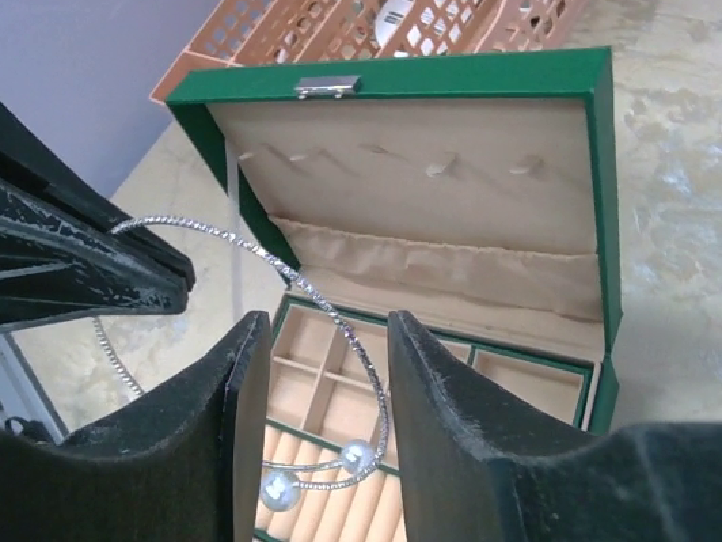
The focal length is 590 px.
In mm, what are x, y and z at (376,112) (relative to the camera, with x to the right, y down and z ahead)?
(7, -77, 285)

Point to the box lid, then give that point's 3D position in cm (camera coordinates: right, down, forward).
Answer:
(413,170), at (2.7, -5.2, 30.7)

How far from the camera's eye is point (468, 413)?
83 millimetres

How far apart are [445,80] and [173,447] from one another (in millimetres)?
208

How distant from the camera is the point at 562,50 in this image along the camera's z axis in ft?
0.737

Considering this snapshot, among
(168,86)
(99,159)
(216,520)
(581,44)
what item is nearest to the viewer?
(216,520)

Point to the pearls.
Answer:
(358, 459)

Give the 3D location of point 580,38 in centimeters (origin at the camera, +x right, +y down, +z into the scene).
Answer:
(18.2, -19.4, 49.4)

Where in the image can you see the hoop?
[288,269]

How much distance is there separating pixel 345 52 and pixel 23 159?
1.418 ft

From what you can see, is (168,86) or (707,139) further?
(168,86)

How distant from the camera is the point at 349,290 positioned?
0.413m

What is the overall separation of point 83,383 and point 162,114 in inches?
13.43

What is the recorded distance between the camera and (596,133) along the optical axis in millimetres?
220

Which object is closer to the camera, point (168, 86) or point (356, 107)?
point (356, 107)

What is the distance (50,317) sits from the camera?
17.8cm

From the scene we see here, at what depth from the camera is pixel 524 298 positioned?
346 millimetres

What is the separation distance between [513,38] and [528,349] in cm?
24.7

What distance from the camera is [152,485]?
0.052 meters

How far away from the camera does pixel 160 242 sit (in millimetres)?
181
